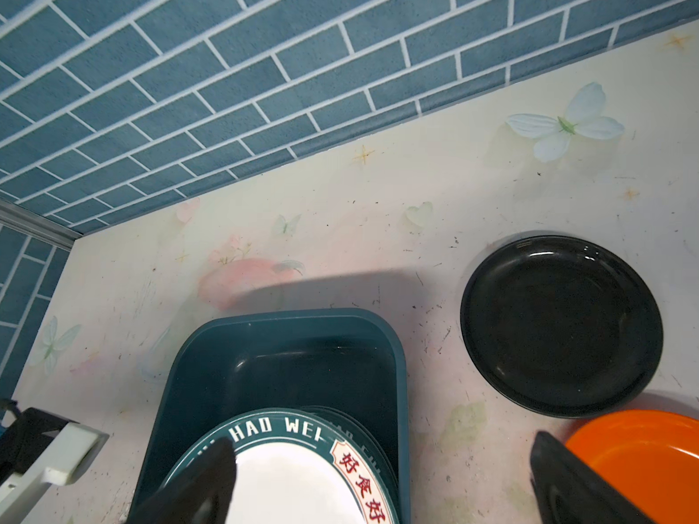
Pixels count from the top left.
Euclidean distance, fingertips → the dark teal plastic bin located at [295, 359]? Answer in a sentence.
That's about 26.9 cm.
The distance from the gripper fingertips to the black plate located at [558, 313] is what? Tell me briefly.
My estimate: 24.5 cm.
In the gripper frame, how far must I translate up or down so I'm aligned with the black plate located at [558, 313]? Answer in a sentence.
Move the gripper 6.2 cm down.
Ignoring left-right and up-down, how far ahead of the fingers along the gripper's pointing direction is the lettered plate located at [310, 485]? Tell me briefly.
Estimated 8.4 cm.
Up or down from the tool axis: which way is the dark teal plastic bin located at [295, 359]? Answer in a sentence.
The gripper should go down.
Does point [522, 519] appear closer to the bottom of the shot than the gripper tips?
Yes.
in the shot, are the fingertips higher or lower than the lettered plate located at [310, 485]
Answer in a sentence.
The fingertips are higher in the shot.
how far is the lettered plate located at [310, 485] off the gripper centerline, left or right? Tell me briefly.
Looks like 5.3 cm to the left.
